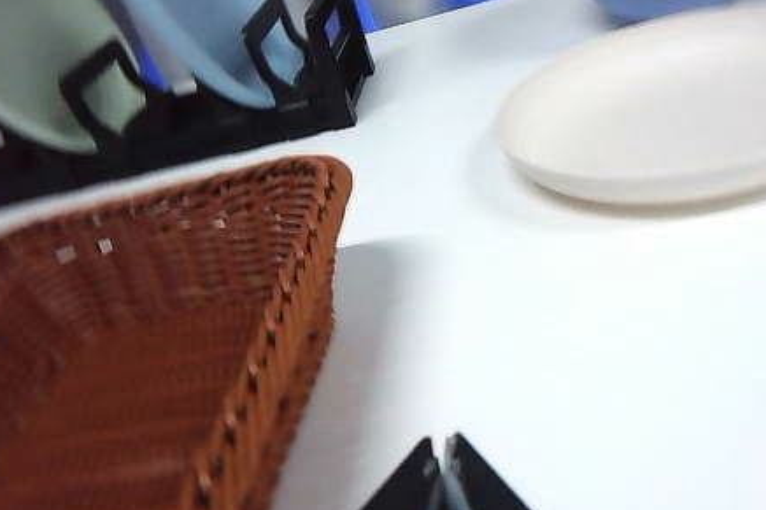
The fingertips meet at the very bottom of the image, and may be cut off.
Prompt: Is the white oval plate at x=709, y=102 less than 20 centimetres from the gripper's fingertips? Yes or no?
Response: No

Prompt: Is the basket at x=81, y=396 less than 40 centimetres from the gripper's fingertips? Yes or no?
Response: Yes

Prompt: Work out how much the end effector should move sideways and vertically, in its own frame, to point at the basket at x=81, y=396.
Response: Left by 16.6 centimetres and down by 9.8 centimetres

